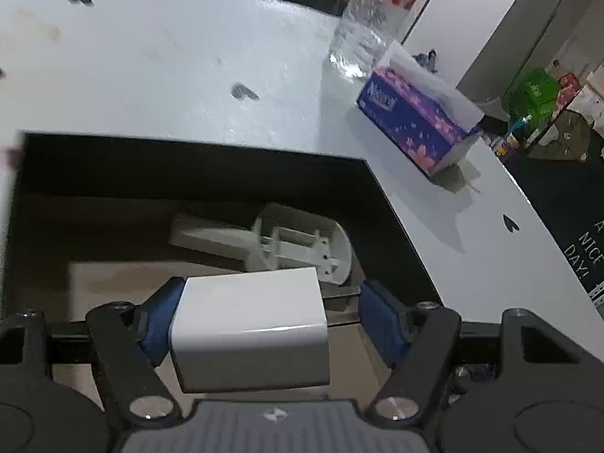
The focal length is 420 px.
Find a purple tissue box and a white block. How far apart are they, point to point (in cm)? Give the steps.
Purple tissue box: at (412, 121), depth ≈ 39.2 cm
White block: at (242, 332), depth ≈ 11.1 cm
Offset in the image plane ≈ 18.1 cm
Depth offset = 39.2 - 11.1 = 28.1 cm
Distance = sqrt(offset in the image plane^2 + depth offset^2) = sqrt(18.1^2 + 28.1^2) = 33.4 cm
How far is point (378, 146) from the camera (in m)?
0.402
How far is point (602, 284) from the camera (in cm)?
104.8
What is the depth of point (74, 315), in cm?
18.2
